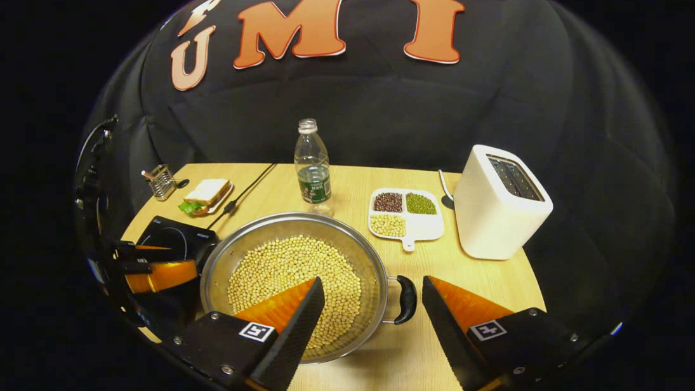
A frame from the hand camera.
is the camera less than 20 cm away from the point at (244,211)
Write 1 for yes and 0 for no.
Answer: 0
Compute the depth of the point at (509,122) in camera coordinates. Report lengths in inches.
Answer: 17.9 in
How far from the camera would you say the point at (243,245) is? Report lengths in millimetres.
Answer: 304 mm
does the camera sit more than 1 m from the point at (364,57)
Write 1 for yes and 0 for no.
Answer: 0
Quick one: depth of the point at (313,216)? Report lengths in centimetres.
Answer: 33.7 cm
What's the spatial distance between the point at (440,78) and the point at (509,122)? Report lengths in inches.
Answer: 11.2 in
